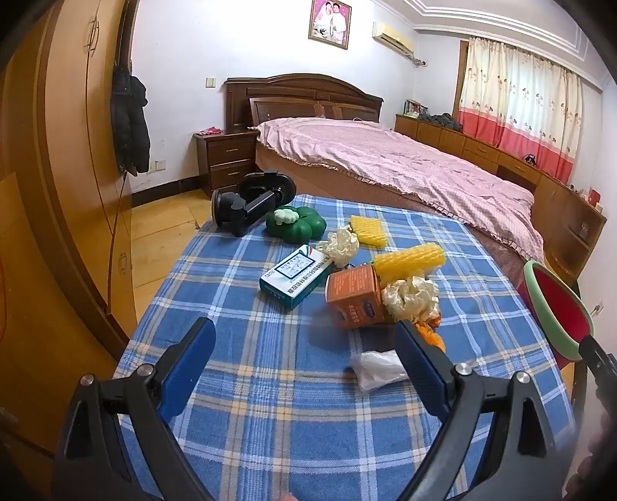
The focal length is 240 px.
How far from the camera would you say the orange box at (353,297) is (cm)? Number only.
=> 21.2
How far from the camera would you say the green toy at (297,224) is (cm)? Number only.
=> 35.4
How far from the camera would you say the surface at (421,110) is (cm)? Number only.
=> 282.0
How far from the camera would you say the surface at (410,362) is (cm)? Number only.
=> 8.5
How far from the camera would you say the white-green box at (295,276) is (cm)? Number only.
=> 27.4
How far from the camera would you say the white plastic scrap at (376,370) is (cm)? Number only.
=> 17.6
